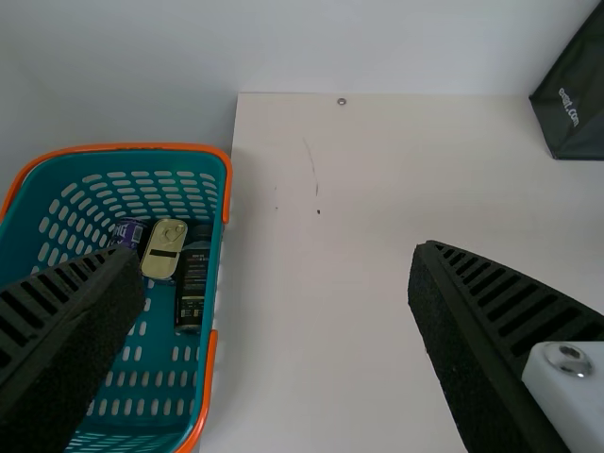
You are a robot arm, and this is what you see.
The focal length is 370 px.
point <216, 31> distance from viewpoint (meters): 0.51
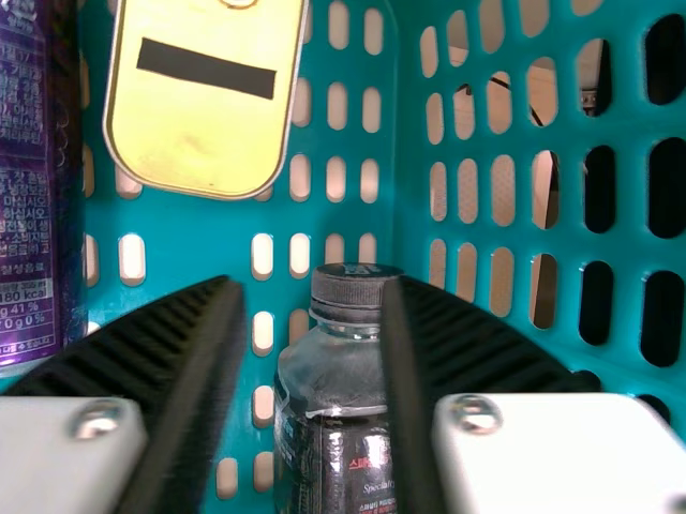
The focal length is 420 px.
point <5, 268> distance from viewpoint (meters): 0.11
